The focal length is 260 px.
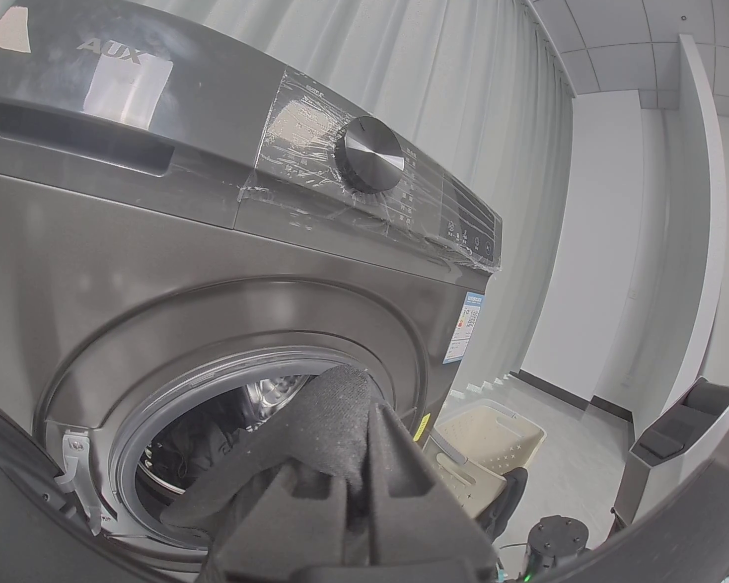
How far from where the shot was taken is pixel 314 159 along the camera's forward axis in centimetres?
15.9

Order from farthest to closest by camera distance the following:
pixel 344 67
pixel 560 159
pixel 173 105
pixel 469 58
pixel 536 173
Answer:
1. pixel 560 159
2. pixel 536 173
3. pixel 469 58
4. pixel 344 67
5. pixel 173 105

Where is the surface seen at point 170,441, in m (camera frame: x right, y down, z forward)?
(-0.368, 0.302, 0.386)

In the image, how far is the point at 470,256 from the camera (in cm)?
31.0

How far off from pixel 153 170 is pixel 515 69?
1925 millimetres

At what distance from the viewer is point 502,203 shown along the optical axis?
125.2 centimetres

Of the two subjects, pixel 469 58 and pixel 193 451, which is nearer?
pixel 193 451

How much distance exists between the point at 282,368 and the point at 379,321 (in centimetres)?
10.7

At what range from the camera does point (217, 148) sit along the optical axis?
11.7cm

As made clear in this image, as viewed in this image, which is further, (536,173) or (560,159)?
(560,159)

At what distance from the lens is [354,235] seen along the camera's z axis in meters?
0.202

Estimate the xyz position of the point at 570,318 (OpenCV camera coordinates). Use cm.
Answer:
(179.0, 27.6, 189.9)

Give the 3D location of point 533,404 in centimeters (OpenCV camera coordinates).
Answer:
(129.2, 89.5, 171.0)

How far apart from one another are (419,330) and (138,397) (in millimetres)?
283

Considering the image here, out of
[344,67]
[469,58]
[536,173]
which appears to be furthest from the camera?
[536,173]

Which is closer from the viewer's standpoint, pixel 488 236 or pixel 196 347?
pixel 196 347

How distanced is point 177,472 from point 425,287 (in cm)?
52.4

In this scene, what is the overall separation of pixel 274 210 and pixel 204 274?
2.40 inches

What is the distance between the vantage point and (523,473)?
0.467 meters

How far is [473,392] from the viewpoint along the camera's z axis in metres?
1.718

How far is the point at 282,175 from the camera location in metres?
0.146

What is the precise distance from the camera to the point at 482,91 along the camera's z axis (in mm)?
960

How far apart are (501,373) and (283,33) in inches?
96.74
